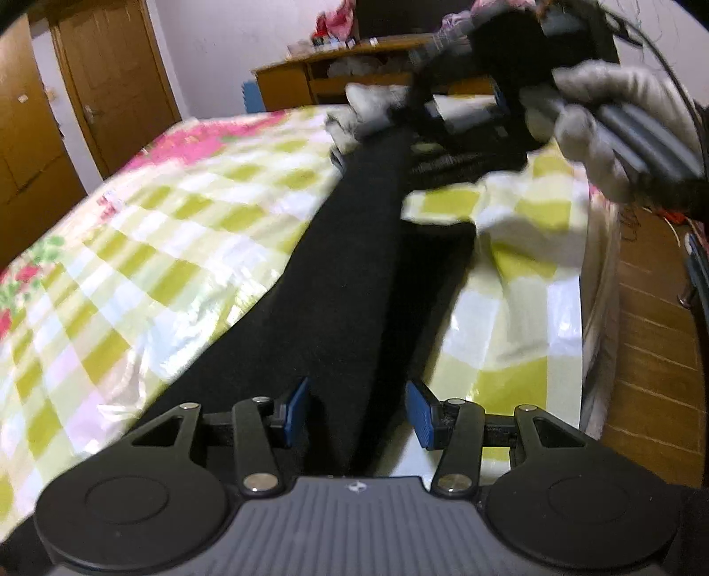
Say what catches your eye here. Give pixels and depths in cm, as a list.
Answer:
- small white logo (355,486): 6.0 cm

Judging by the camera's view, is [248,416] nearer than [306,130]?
Yes

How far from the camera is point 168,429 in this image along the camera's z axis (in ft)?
0.255

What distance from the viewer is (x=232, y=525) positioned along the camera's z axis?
47 mm

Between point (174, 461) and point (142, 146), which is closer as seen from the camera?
point (174, 461)

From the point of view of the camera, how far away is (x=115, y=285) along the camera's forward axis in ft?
1.111

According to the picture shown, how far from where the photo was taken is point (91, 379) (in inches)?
9.41

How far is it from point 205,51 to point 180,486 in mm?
2923

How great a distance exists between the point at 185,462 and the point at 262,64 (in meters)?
2.418

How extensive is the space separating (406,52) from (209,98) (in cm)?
200.6

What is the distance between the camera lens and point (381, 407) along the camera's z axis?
0.172 meters

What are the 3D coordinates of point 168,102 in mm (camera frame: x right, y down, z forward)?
(-1714, -1839, 2229)

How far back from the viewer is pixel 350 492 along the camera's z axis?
5.8 cm

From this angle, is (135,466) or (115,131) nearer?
(135,466)

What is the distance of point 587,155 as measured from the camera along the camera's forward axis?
0.351 feet

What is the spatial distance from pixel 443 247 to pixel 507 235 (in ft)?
0.182

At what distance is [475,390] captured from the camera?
0.182 m

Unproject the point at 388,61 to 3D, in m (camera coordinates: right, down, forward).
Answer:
(0.122, -0.951, 1.042)
